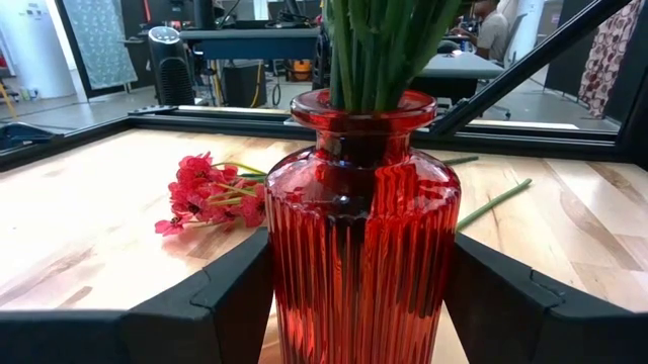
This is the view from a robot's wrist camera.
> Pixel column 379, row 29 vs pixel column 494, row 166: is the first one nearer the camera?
Yes.
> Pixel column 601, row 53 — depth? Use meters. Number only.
3.782
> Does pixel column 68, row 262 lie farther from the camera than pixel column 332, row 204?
Yes.
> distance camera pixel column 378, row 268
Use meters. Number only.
0.077
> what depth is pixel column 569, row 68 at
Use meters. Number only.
4.497
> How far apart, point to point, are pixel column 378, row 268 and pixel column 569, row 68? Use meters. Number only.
5.785
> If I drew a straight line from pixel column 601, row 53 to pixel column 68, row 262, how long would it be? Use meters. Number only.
5.161
